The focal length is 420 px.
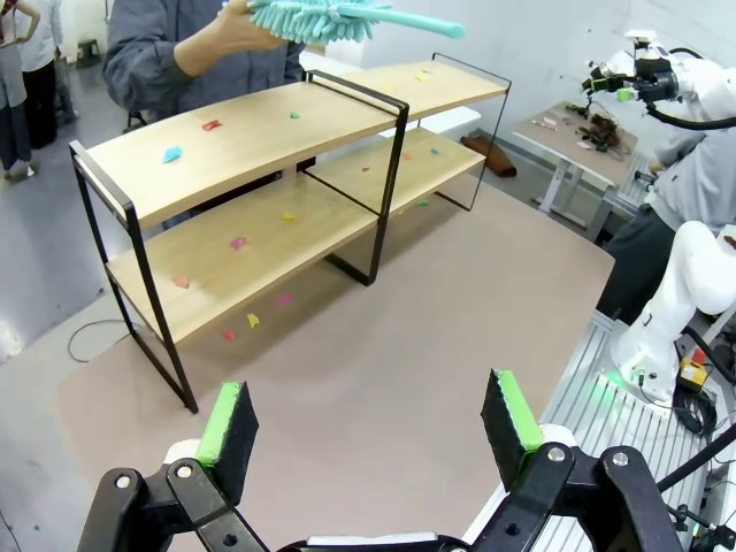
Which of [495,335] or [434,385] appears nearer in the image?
[434,385]

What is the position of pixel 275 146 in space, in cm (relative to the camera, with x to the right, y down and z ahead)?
(-10.8, -15.5, 45.5)

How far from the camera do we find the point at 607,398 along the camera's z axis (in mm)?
850

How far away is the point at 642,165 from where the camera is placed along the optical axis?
206.6 cm

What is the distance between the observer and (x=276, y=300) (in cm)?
74.2

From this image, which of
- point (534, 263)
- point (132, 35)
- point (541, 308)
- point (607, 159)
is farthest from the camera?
point (607, 159)

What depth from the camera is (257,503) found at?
0.479 meters

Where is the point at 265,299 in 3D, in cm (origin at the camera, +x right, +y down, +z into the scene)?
(-18.9, 3.2, 73.8)

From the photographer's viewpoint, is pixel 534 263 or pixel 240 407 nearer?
pixel 240 407

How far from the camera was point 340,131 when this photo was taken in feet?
1.671

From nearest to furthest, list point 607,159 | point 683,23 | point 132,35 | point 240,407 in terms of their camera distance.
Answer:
point 240,407, point 132,35, point 607,159, point 683,23

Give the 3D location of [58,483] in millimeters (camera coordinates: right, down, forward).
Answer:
(-471, 305, 451)

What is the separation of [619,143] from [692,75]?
5.626 ft

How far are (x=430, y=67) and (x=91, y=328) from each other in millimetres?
898

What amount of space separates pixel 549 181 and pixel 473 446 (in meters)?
3.042

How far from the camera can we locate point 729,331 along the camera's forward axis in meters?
2.210

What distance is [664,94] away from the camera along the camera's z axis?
618 millimetres

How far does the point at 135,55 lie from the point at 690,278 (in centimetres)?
113.1

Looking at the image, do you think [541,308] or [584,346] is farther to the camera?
[584,346]

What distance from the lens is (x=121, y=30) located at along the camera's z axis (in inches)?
21.64

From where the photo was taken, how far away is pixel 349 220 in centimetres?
67.6

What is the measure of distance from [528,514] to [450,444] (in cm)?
55.3

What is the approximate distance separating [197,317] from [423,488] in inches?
14.91
